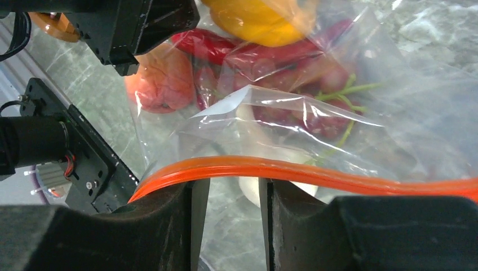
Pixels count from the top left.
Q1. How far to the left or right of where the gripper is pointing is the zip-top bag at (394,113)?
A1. It comes to 12.0 centimeters to the right.

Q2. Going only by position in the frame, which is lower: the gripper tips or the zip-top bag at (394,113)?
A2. The gripper tips are lower in the frame.

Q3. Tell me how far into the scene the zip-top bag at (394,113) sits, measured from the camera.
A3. It's 18.4 centimeters away.

